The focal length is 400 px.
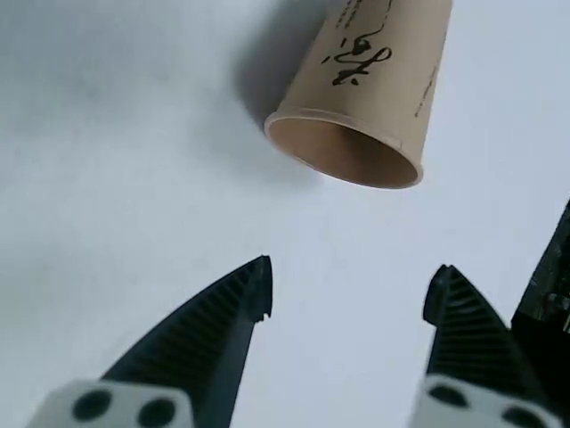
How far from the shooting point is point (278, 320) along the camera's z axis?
229 millimetres

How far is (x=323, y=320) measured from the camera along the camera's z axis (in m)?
0.249

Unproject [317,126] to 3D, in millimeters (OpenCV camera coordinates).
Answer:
(13, -46, 209)

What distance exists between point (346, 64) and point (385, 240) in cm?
13.6

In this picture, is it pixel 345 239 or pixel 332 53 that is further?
pixel 345 239

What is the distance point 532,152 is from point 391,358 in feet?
0.691

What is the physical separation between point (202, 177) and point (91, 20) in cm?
7.6

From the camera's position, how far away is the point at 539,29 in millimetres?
319

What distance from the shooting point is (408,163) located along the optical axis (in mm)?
182

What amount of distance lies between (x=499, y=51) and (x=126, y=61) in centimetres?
26.1

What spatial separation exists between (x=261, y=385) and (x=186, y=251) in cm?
9.6

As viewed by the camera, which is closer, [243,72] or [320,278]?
[243,72]

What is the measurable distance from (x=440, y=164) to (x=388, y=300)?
101 mm

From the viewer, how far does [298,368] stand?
24.5 cm

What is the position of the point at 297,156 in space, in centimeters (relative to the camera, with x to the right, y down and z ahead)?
(0.2, -2.9, 20.3)

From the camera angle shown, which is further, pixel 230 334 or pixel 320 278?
pixel 320 278

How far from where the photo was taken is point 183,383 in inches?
3.16

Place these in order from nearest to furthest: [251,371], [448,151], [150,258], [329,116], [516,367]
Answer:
[516,367]
[329,116]
[150,258]
[251,371]
[448,151]

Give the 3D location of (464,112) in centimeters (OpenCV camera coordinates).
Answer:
(12.1, -7.2, 28.5)

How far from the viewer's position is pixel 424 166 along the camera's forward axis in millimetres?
272

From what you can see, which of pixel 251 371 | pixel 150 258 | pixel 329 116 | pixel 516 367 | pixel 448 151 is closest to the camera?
pixel 516 367

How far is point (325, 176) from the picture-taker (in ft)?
0.748

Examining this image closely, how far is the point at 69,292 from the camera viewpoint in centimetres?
16.8
